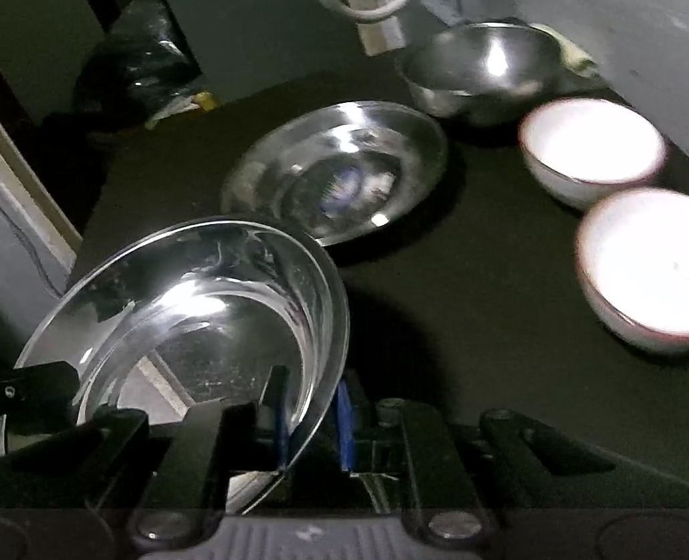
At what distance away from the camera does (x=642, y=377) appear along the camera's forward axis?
0.196m

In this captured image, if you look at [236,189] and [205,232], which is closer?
[205,232]

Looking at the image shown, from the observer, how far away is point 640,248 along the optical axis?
212mm

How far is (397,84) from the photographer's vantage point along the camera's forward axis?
435 millimetres

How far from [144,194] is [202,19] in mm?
759

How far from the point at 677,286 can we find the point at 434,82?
0.245m

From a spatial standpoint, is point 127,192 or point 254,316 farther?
point 127,192

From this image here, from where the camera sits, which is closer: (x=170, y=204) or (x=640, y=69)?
(x=640, y=69)

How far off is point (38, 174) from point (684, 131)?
104.5 cm

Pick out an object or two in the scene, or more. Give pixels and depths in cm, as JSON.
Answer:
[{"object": "steel bowl", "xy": [484, 70], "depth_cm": 35.8}]

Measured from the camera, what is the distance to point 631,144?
0.249 m

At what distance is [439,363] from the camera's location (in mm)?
236

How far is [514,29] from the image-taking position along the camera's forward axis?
34.5 cm

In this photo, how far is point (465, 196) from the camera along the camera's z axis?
309mm

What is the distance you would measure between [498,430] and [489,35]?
363mm

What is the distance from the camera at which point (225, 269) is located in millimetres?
228

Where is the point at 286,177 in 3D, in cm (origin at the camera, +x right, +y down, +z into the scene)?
(-4.4, -7.8, 37.2)

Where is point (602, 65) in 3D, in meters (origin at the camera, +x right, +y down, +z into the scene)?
(0.220, -0.176, 0.347)
